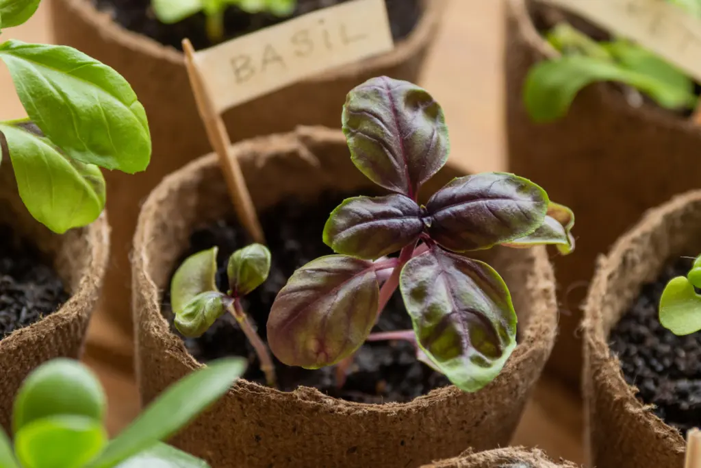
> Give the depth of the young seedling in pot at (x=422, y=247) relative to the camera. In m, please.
0.194 m
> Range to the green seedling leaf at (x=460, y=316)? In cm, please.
17.7 cm
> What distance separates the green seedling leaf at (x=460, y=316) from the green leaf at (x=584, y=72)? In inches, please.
4.3 in
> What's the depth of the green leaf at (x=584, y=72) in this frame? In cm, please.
26.7 cm
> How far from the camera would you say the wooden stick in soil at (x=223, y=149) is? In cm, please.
22.6 cm
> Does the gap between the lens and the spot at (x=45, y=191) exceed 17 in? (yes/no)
no
